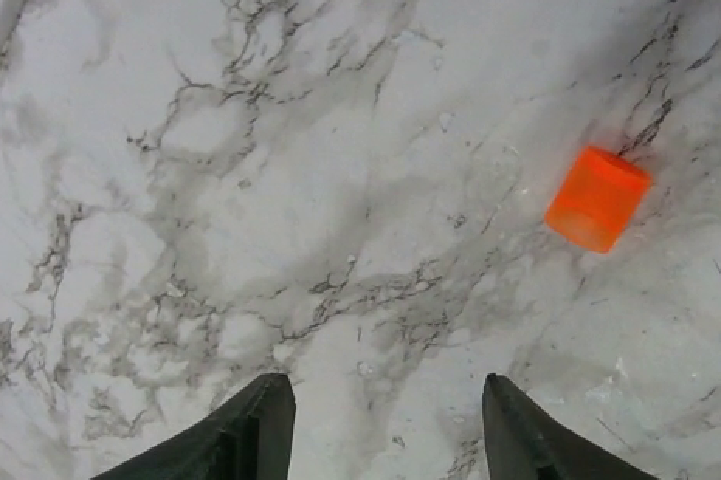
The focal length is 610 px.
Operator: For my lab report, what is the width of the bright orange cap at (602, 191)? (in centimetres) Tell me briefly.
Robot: The estimated width of the bright orange cap at (602, 191) is 2.6 centimetres.
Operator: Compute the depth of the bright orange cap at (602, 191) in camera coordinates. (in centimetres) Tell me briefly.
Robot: From the viewpoint of this photo, the bright orange cap at (602, 191) is 20.9 centimetres away.
